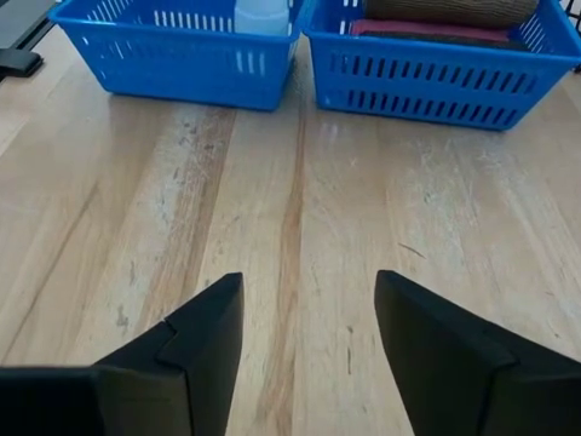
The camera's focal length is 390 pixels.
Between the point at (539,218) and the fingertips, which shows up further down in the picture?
The fingertips

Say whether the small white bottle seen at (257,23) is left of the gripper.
Yep

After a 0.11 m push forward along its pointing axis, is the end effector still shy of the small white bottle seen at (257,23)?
Yep

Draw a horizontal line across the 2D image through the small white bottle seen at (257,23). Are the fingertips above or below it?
Below

